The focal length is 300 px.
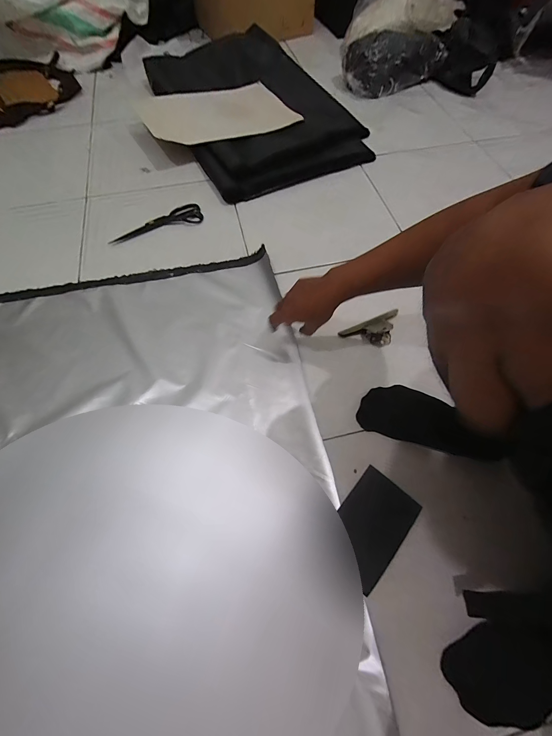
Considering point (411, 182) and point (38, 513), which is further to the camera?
point (411, 182)

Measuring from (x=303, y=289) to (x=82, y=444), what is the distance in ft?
1.524

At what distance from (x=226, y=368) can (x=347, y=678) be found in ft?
1.626

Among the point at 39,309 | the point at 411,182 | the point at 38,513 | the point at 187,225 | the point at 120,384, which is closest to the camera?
the point at 38,513

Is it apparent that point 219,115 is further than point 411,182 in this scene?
Yes

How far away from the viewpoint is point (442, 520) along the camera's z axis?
1.503ft

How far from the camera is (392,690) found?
1.249 ft

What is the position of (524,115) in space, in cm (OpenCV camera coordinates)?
(85.6, -87.0, 102.0)

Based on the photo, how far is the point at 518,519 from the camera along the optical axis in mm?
415

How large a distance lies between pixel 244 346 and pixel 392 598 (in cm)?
47.9

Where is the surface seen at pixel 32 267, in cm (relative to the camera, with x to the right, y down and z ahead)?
(-72.3, -29.8, 87.7)

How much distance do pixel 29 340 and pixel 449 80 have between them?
1.640 m

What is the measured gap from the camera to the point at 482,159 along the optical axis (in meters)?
0.919

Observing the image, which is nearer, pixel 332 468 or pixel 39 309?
pixel 332 468

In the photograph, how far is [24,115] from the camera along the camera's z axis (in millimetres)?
979

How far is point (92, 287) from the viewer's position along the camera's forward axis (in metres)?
0.668

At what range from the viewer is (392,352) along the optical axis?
59.9cm

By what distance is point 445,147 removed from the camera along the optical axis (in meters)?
0.955

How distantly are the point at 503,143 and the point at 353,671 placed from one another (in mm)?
1431

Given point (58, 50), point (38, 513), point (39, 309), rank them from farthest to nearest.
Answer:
point (58, 50) → point (39, 309) → point (38, 513)

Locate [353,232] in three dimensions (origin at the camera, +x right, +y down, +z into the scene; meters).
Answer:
(0.211, -0.368, 0.804)

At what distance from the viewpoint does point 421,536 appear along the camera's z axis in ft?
1.503

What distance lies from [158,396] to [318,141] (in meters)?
0.887
